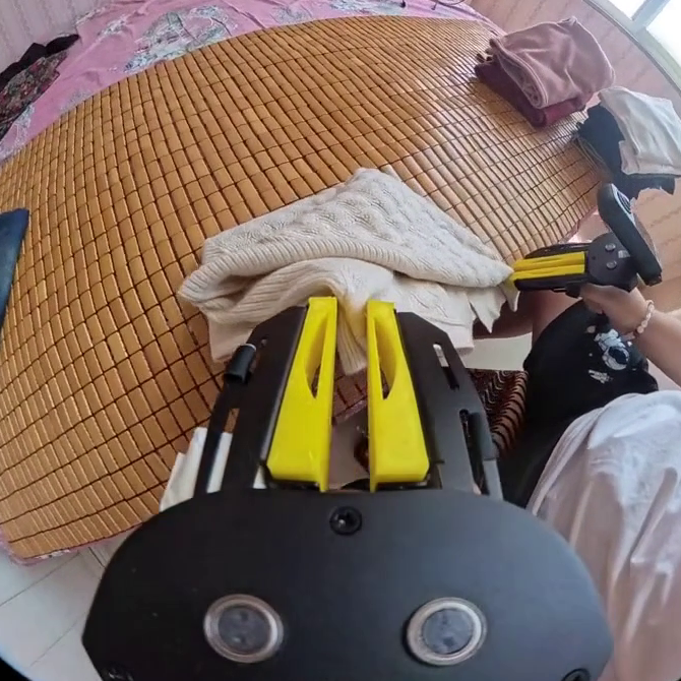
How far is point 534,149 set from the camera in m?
0.487

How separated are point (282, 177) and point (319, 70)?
0.329 m

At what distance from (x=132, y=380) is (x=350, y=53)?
2.643 ft

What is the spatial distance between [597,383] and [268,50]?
92.8cm

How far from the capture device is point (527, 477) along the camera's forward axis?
0.315 m

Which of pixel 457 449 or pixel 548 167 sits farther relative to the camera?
pixel 548 167

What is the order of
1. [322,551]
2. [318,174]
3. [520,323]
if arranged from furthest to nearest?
1. [520,323]
2. [318,174]
3. [322,551]

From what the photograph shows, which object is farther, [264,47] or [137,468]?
[264,47]

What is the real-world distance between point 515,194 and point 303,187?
16.42 inches

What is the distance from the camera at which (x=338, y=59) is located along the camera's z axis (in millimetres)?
450

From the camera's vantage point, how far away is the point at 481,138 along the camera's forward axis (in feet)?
1.528

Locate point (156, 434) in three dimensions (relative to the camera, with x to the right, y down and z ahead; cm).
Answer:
(-24.1, 13.1, 32.7)

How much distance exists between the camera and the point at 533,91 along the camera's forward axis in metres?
0.418

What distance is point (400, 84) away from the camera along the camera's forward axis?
0.461 m

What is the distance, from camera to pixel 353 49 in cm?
46.2

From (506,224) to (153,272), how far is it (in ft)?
1.922

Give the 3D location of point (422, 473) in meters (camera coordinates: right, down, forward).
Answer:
(0.019, 0.032, 0.064)

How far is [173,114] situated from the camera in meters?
0.381

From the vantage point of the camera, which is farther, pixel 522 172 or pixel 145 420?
pixel 522 172

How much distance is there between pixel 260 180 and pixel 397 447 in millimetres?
440

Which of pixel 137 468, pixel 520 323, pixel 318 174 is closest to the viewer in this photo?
pixel 137 468

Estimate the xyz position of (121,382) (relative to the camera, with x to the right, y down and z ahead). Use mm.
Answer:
(-299, 68, 328)

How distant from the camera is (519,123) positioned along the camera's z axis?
1.626 feet
